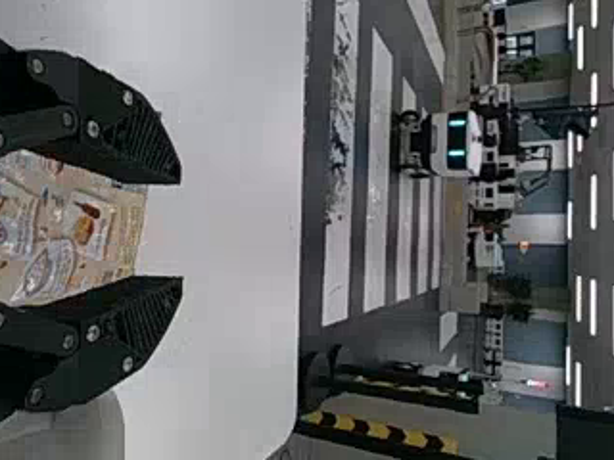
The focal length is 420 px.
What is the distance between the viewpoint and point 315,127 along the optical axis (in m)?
2.392

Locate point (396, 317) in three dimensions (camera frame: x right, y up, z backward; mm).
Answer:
(866, -848, -4034)

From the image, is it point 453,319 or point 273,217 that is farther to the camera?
point 453,319

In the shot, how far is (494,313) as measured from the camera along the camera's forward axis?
550.51 inches

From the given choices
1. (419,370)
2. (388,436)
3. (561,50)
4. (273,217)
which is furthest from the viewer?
(561,50)

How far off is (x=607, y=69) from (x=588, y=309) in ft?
17.561

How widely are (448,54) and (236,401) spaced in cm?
694.2

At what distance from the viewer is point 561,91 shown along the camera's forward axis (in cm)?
1292.5

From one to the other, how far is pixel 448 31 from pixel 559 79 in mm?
8992

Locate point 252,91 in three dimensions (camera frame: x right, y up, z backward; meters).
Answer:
(-0.068, 0.172, -0.515)

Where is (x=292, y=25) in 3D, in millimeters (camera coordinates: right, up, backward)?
(-21, 297, -601)

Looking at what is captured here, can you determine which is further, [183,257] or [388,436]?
[388,436]

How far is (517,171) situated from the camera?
9453mm

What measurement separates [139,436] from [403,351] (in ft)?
13.998

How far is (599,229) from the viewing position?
8.519 m

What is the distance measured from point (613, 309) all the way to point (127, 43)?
914.3 cm

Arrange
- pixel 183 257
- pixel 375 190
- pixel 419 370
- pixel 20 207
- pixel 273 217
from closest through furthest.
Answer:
pixel 20 207 → pixel 183 257 → pixel 273 217 → pixel 375 190 → pixel 419 370

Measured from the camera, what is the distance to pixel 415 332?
189.37 inches

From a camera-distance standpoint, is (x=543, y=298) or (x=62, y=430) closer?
(x=62, y=430)

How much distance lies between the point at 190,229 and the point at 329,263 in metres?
2.193

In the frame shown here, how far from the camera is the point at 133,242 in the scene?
14.15 inches

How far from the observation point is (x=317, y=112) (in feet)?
7.894

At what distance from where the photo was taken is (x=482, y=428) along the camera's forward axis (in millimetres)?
2269
